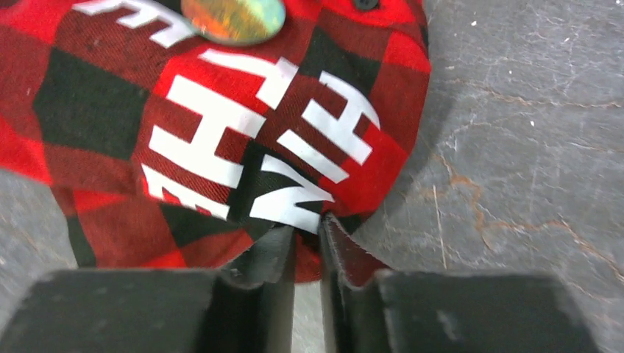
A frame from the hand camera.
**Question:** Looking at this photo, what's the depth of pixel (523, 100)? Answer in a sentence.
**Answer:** Relative to the camera, pixel (523, 100) sits at a depth of 16.3 cm.

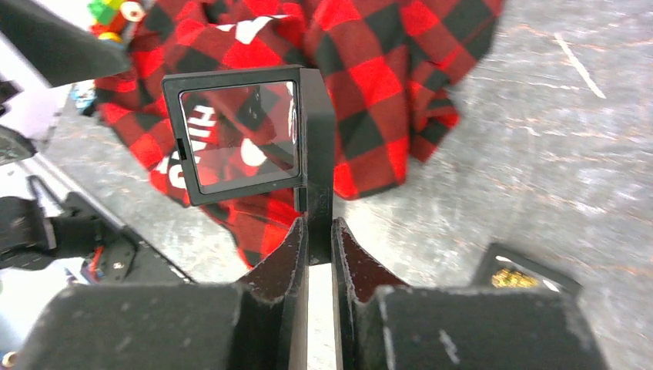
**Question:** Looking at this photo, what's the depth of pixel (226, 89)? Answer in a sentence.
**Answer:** Relative to the camera, pixel (226, 89) sits at a depth of 15.9 cm.

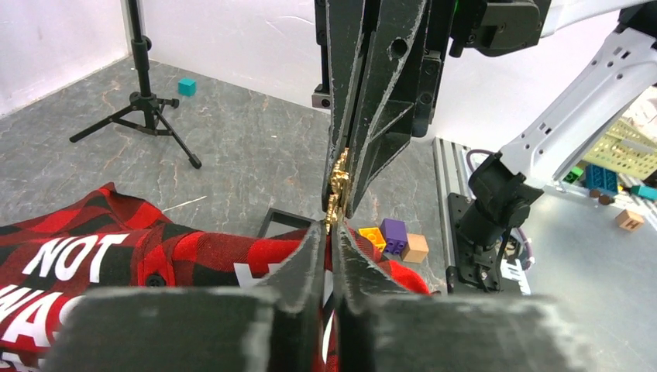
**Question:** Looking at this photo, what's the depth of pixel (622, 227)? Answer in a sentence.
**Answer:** Relative to the camera, pixel (622, 227) sits at a depth of 70.1 cm.

